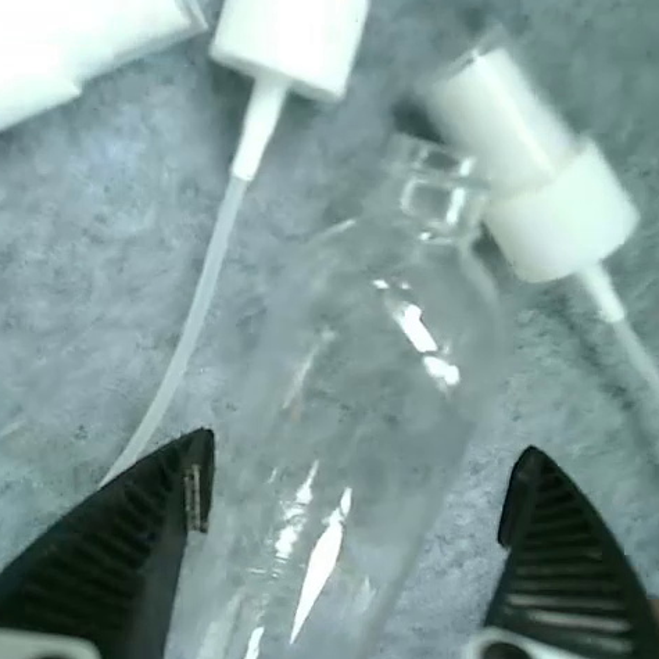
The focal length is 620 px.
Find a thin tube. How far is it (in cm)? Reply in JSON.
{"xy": [214, 250], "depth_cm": 13.0}
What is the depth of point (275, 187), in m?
0.126
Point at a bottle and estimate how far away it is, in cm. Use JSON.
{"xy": [372, 380], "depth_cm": 14.3}
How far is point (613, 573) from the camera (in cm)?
8.4
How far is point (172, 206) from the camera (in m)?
0.127
